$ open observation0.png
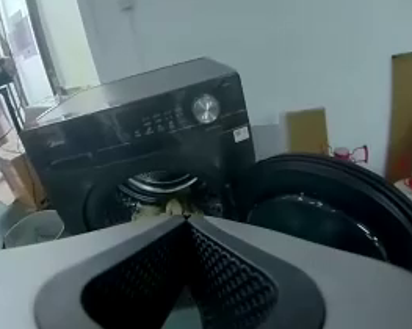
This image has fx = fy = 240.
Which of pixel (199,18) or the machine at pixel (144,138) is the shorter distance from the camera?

the machine at pixel (144,138)

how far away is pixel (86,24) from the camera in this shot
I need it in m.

1.208 m

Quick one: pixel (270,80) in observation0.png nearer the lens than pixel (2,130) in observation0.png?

yes

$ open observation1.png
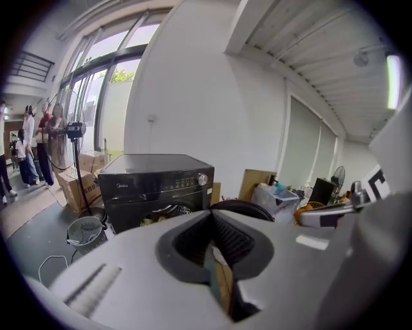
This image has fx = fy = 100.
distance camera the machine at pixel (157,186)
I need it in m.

0.385 m

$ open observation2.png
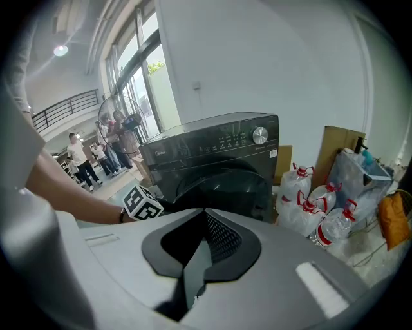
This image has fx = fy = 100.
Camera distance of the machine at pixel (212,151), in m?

0.346 m

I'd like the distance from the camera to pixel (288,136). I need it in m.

0.772 m

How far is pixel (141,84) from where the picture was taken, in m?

1.620 m

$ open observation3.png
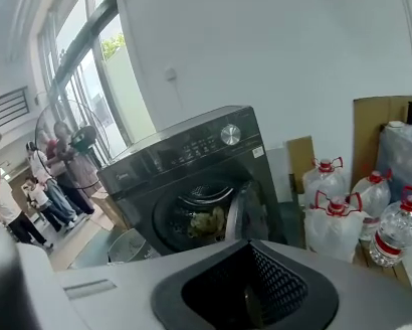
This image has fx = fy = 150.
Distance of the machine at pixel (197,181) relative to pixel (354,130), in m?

1.127 m

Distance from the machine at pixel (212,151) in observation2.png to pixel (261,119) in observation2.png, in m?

0.212 m

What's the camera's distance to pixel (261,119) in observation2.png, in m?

0.299 m

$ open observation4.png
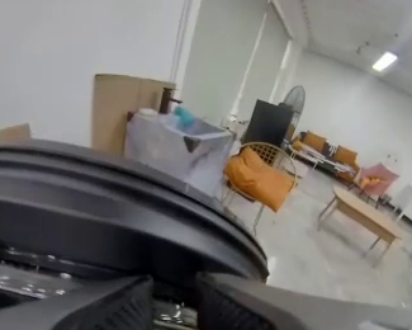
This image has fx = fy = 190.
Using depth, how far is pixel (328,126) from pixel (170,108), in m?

4.582 m

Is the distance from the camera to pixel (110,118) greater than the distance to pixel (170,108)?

no

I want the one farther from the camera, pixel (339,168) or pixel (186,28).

pixel (339,168)

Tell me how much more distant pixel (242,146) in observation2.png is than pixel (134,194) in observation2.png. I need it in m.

0.135 m

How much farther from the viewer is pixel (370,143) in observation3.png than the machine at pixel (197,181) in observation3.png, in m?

0.177 m

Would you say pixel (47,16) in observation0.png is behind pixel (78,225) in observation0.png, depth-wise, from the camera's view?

yes

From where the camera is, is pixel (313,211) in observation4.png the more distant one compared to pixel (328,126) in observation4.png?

no

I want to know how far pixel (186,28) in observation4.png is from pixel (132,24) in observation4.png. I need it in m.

0.426 m

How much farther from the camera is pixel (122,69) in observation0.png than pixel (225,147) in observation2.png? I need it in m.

0.975 m

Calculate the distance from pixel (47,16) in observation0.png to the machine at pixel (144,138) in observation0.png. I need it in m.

2.080 m

